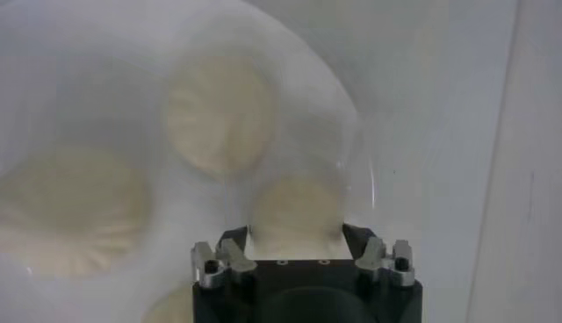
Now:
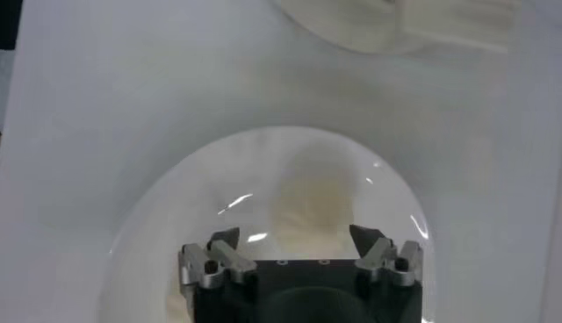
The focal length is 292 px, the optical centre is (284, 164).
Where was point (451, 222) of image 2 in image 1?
[394, 146]
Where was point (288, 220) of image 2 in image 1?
[194, 121]
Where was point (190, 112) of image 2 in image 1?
out of view
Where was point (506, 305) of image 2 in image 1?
[446, 239]
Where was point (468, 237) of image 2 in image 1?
[411, 164]
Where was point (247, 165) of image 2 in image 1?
[131, 35]
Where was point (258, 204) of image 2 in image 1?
[151, 94]
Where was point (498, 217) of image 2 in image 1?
[442, 144]
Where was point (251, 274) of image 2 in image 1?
on the gripper
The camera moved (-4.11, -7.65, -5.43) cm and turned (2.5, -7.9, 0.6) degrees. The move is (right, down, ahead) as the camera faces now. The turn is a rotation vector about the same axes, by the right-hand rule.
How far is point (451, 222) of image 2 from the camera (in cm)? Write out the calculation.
Match in image 1: (394, 146)
Lens distortion: small
Corrected for the turn = (394, 146) rotated by (-2.5, 7.9, -0.6) degrees = (442, 157)
Parallax in y = 157 - 222 = -65 px
Pixels from centre = 157 - 164 = -7 px
Depth = (focal length × move down - pixels from centre × move ahead) / parallax = (292 × (-7.65) - (-7) × (-5.43)) / (-65) = (-2233.8 - 38.01) / (-65) = -2271.81 / (-65) = 35.0 cm
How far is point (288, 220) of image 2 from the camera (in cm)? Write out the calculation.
Match in image 1: (194, 121)
Lens distortion: small
Corrected for the turn = (194, 121) rotated by (-2.5, 7.9, -0.6) degrees = (237, 136)
Parallax in y = 136 - 220 = -84 px
Pixels from centre = 136 - 164 = -28 px
Depth = (focal length × move down - pixels from centre × move ahead) / parallax = (292 × (-7.65) - (-28) × (-5.43)) / (-84) = (-2233.8 - 152.04) / (-84) = -2385.84 / (-84) = 28.4 cm
